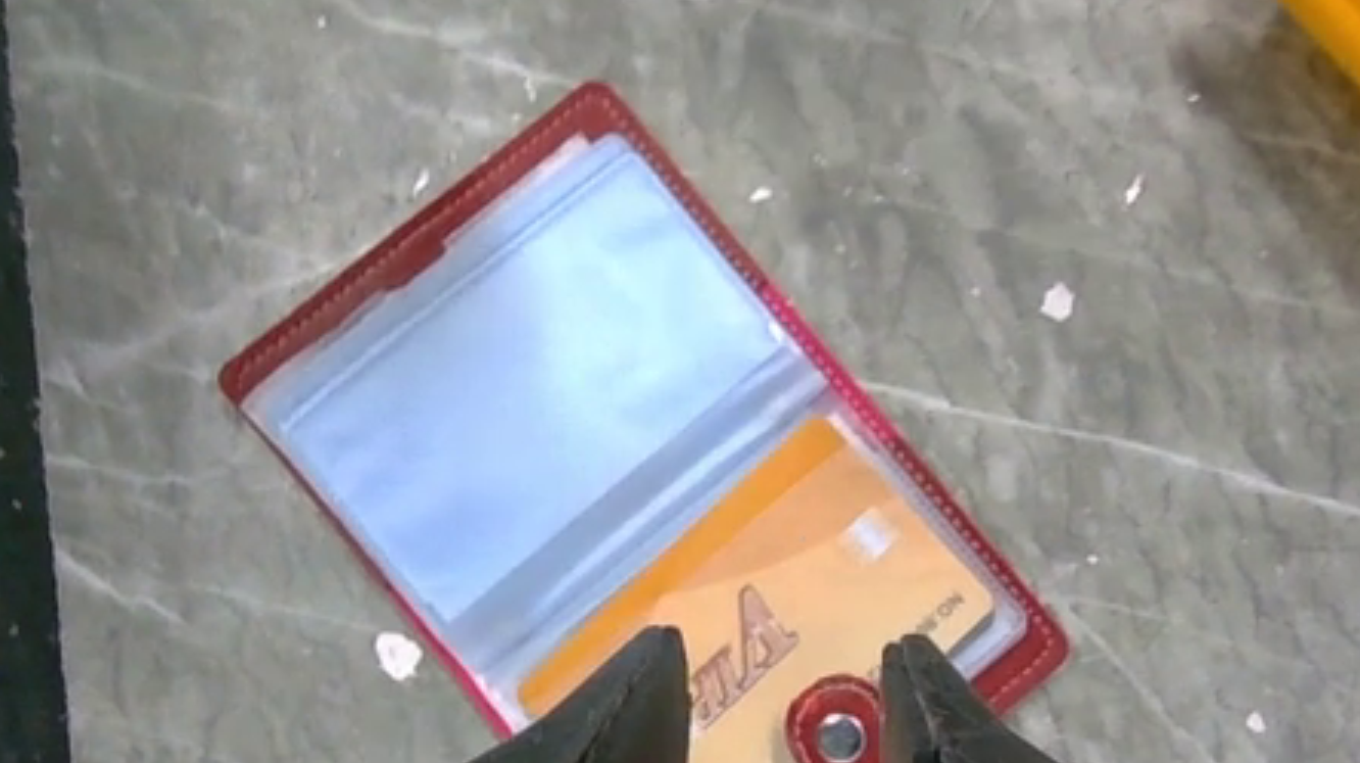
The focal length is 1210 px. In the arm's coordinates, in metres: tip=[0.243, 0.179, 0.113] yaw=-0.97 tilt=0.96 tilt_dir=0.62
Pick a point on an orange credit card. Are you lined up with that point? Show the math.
Orange credit card: at (816, 565)
Where the gripper would land if it went straight down: (824, 631)
Offset right in the image ≈ -0.002 m
Offset up in the image ≈ 0.013 m
Image right, in the arm's axes = (cos(yaw), sin(yaw)) = (cos(-0.97), sin(-0.97)) = (0.565, -0.825)
Image up, in the arm's axes = (-sin(yaw), cos(yaw)) = (0.825, 0.565)
Move = offset right × image right + offset up × image up = -0.002 × (0.565, -0.825) + 0.013 × (0.825, 0.565) = (0.010, 0.009) m
Goal = tip + move = (0.243, 0.179) + (0.010, 0.009) = (0.253, 0.188) m
Length of the move = √(0.010² + 0.009²) = 0.013 m
Lined up (within 0.02 m)? 0.013 < 0.02, so yes
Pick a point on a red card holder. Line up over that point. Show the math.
Red card holder: at (592, 111)
Where the gripper would land if it went straight down: (824, 631)
Offset right in the image ≈ -0.051 m
Offset up in the image ≈ 0.110 m
Image right, in the arm's axes = (cos(yaw), sin(yaw)) = (cos(-0.97), sin(-0.97)) = (0.565, -0.825)
Image up, in the arm's axes = (-sin(yaw), cos(yaw)) = (0.825, 0.565)
Move = offset right × image right + offset up × image up = -0.051 × (0.565, -0.825) + 0.110 × (0.825, 0.565) = (0.062, 0.104) m
Goal = tip + move = (0.243, 0.179) + (0.062, 0.104) = (0.305, 0.283) m
Length of the move = √(0.062² + 0.104²) = 0.121 m
Lined up before the move (within 0.02 m)? 0.121 ≥ 0.02, so no
